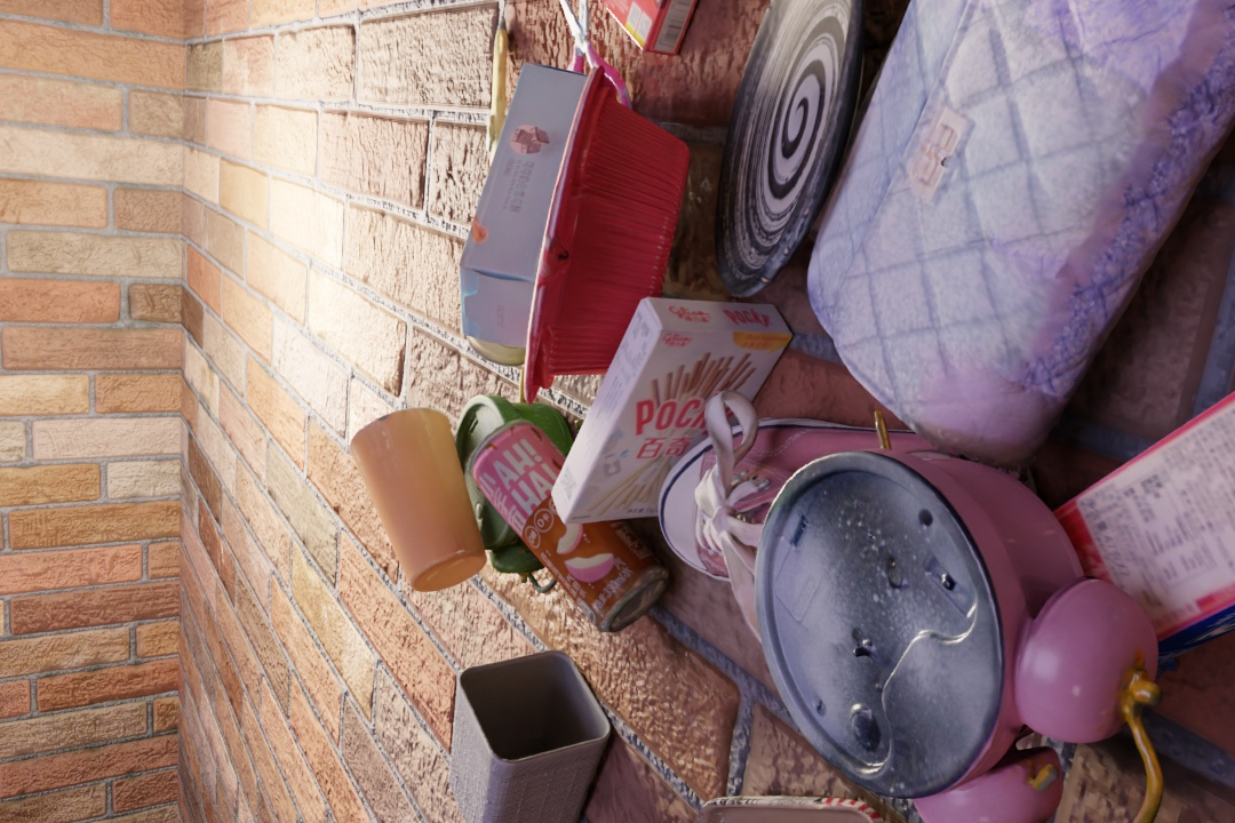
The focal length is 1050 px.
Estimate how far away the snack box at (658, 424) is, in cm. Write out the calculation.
Opposite edges: (560, 517), (779, 314)
Physical size ≈ 16.8 cm
Apparent size = √((779 - 560)² + (517 - 314)²) = 299 px
Distance from the camera = focal length · physical size / apparent size = 1050 · 16.8 / 299 = 59.0 cm
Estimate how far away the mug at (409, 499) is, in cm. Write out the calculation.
Opposite edges: (389, 413), (462, 582)
Physical size ≈ 13.8 cm
Apparent size = √((462 - 389)² + (582 - 413)²) = 184 px
Distance from the camera = focal length · physical size / apparent size = 1050 · 13.8 / 184 = 78.8 cm
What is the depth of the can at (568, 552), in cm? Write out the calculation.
Opposite edges: (489, 436), (644, 614)
Physical size ≈ 15.3 cm
Apparent size = √((644 - 489)² + (614 - 436)²) = 236 px
Distance from the camera = focal length · physical size / apparent size = 1050 · 15.3 / 236 = 68.1 cm
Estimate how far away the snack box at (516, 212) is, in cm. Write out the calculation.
Opposite edges: (551, 67), (483, 355)
Physical size ≈ 18.7 cm
Apparent size = √((551 - 483)² + (355 - 67)²) = 296 px
Distance from the camera = focal length · physical size / apparent size = 1050 · 18.7 / 296 = 66.3 cm
